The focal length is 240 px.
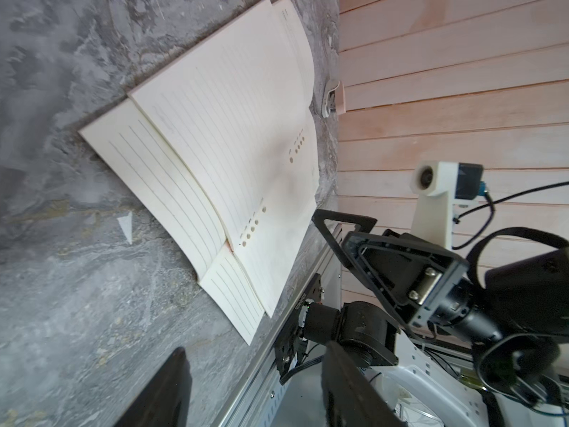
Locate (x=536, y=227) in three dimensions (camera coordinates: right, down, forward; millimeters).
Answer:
(506, 28, 549)

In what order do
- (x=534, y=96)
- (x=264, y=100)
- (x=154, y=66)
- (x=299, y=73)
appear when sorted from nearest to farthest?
(x=154, y=66) < (x=264, y=100) < (x=299, y=73) < (x=534, y=96)

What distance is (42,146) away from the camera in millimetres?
103

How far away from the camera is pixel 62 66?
0.108 m

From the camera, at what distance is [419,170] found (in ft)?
0.870

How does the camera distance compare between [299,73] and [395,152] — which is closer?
[299,73]

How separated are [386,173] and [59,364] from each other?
0.653 metres

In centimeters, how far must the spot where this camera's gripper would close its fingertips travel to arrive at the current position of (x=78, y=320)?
10.8

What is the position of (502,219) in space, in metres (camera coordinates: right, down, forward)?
(0.459, 0.013, 0.568)

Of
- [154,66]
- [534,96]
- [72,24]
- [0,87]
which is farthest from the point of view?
[534,96]

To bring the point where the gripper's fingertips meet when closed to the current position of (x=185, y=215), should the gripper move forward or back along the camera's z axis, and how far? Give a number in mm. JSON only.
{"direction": "forward", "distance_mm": 75}

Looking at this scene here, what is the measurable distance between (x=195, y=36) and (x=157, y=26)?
3.5 cm

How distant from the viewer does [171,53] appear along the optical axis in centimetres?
16.5

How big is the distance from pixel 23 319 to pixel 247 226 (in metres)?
0.178

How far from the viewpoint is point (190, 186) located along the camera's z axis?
0.567ft

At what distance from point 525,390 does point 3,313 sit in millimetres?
411

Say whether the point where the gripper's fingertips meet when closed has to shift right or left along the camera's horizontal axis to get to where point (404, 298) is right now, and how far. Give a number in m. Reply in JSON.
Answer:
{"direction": "right", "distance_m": 0.107}

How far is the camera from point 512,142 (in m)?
0.518

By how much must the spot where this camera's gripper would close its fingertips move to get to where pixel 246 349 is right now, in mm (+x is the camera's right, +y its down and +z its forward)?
(-36, 103, 191)

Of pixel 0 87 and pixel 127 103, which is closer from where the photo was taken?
pixel 0 87

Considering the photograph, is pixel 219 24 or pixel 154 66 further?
pixel 219 24

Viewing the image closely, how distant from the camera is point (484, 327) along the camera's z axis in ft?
0.837

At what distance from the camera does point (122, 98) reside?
0.136 m

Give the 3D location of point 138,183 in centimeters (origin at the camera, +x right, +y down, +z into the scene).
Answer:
(-9.4, -1.8, 14.3)

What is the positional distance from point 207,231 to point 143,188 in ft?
0.200

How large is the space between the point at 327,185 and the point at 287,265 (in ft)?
0.794

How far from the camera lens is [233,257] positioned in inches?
9.41
